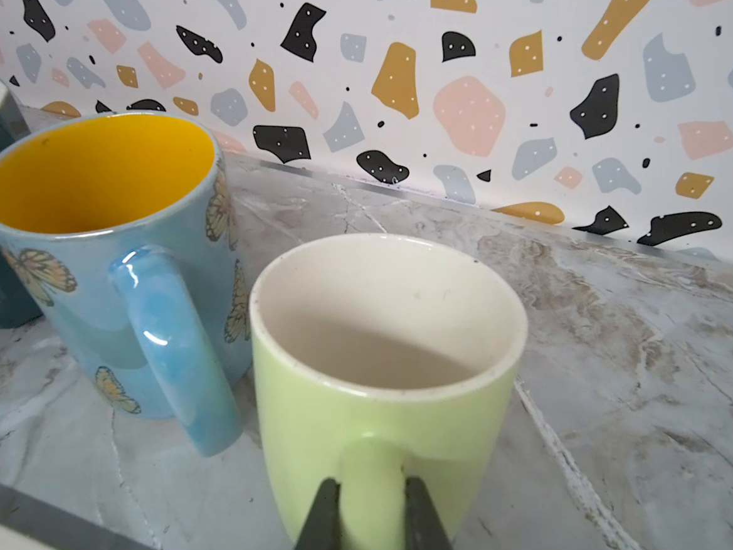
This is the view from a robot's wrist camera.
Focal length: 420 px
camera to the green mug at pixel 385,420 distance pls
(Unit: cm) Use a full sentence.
The z-distance from the camera to the green mug at pixel 385,420 is 9.5 centimeters.
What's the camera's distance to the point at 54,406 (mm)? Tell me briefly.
The point at 54,406 sits 219 millimeters from the camera.
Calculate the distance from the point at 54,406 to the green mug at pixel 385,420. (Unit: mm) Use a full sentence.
The distance separating the point at 54,406 and the green mug at pixel 385,420 is roughly 207 millimeters.
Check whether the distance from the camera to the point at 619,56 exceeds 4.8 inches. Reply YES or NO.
YES.
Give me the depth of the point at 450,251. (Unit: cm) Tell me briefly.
The point at 450,251 sits 15.1 centimeters from the camera.
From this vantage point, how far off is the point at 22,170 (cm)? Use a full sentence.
In camera coordinates, the point at 22,170 has a depth of 16.8 centimeters.
